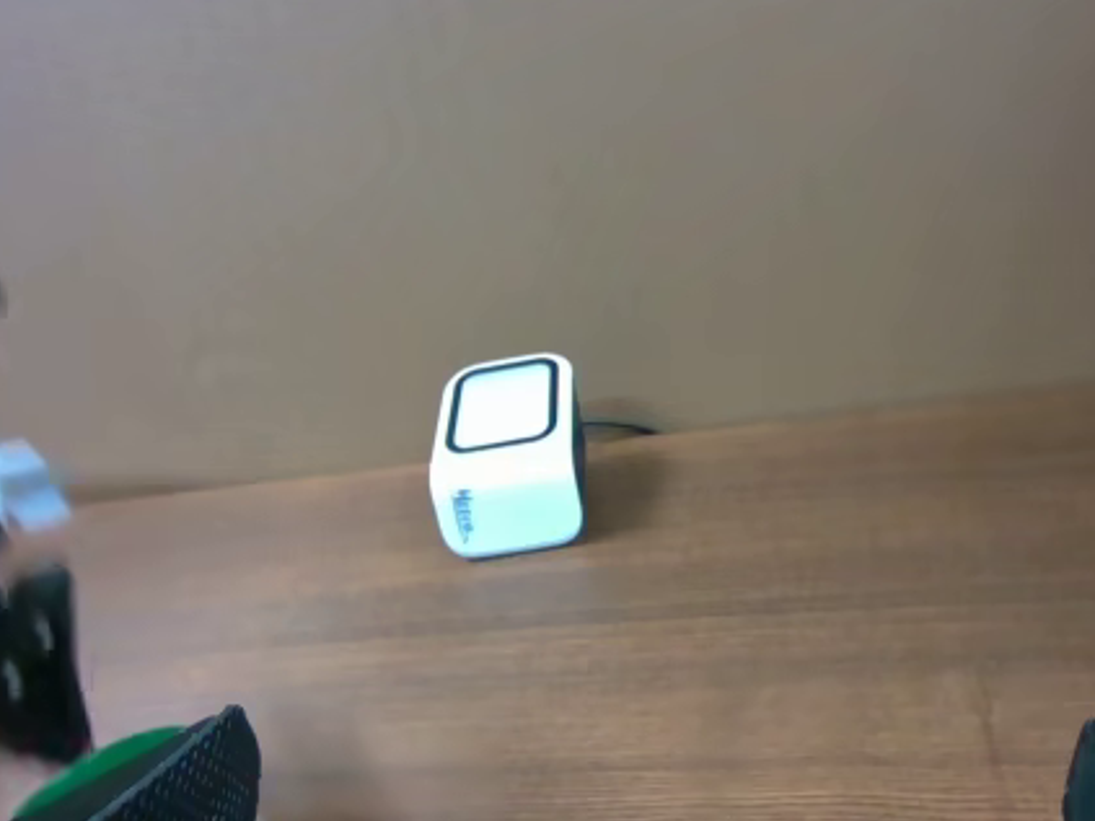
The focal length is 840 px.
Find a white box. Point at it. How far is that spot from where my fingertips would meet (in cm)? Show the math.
Where the fingertips would meet: pixel (660, 759), depth ≈ 9.5 cm
White box: pixel (511, 454), depth ≈ 50.6 cm
Ahead = object depth − fingertip depth = 50.6 − 9.5 = 41.1 cm
Right of the fingertips ≈ -9.1 cm
Down from the fingertips ≈ -3.2 cm
Straight-line distance = √(ahead² + right² + down²) = √(41.1² + (-9.1)² + (-3.2)²) = 42.2 cm
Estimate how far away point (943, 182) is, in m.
0.55
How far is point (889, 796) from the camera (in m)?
0.31
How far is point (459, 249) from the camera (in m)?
0.60
